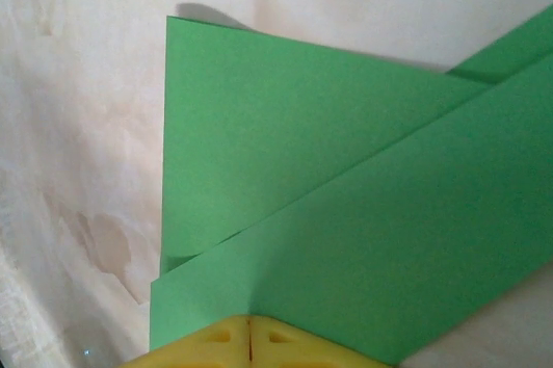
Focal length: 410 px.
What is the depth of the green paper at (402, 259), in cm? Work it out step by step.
Physical size ≈ 2.7 cm
Edge pixels: (351, 169), (444, 332)
Size in the image = √((444 − 351)² + (332 − 169)²) = 188 px
Depth = focal length × physical size ÷ size in the image = 410 × 2.7 ÷ 188 = 5.9 cm
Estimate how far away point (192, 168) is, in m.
0.092
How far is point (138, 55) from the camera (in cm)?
10.1
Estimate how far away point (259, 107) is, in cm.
7.3
